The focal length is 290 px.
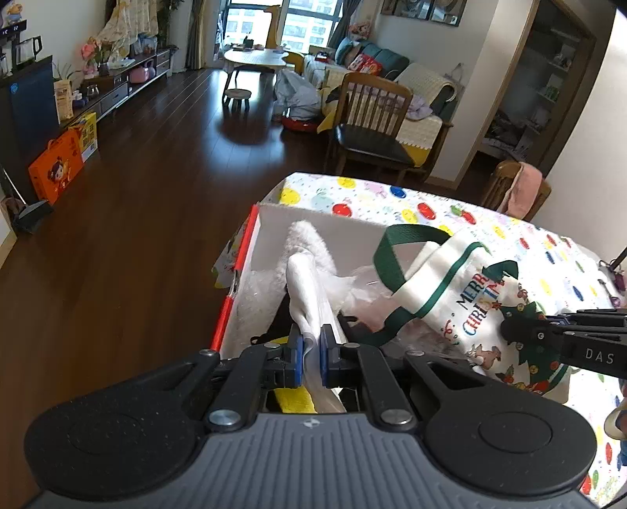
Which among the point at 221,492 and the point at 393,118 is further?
the point at 393,118

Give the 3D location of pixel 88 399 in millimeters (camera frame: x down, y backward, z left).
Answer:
(35, -52, 56)

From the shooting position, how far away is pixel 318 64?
9.427 feet

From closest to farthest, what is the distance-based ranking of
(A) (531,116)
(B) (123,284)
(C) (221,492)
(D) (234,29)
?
(C) (221,492) < (B) (123,284) < (A) (531,116) < (D) (234,29)

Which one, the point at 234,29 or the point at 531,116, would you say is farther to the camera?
the point at 234,29

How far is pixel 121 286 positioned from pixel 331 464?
129.5 cm

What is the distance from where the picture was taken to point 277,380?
0.094m

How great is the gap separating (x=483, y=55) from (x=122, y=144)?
2739mm

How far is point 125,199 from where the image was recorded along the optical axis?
1.407 meters

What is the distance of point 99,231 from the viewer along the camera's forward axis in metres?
1.215

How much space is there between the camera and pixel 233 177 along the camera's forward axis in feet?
5.624

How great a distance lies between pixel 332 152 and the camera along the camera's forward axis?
1.720 m

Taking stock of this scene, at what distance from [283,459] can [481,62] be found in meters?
2.329

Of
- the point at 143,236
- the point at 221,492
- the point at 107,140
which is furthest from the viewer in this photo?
the point at 107,140

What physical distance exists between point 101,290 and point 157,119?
184.1 centimetres

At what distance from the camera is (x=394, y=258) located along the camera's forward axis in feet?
0.734

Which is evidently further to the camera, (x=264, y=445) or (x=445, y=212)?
(x=445, y=212)

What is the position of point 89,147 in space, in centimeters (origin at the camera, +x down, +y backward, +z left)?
(-83.5, -158.1, 162.4)

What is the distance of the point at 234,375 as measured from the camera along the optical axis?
0.075 m

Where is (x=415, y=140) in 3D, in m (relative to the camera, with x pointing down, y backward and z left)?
(-0.812, -1.777, -0.709)

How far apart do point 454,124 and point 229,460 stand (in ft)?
7.670

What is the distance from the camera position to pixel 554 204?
102.1cm

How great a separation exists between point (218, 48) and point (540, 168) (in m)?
4.661
